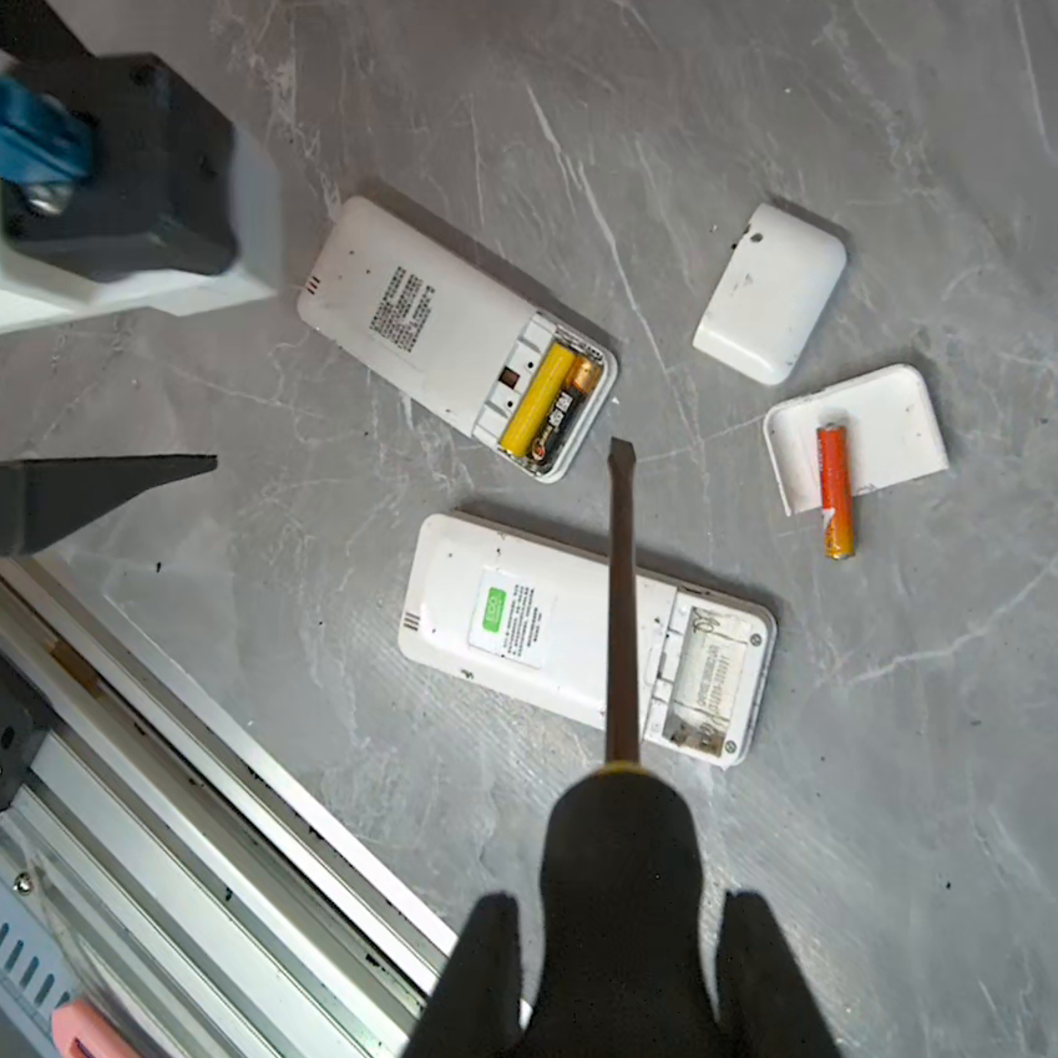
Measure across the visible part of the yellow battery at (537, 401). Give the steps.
Physical size ≈ 4.4 cm
Endpoints: (509, 453), (567, 347)
Apparent size = √((567 − 509)² + (453 − 347)²) = 121 px
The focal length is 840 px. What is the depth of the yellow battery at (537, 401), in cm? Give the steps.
Depth = focal length × physical size / apparent size = 840 × 4.4 / 121 = 30.5 cm
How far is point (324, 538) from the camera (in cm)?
35.5
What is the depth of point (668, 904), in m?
0.083
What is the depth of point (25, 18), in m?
0.206
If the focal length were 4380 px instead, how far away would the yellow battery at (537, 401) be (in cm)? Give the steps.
Depth = focal length × physical size / apparent size = 4380 × 4.4 / 121 = 159.3 cm
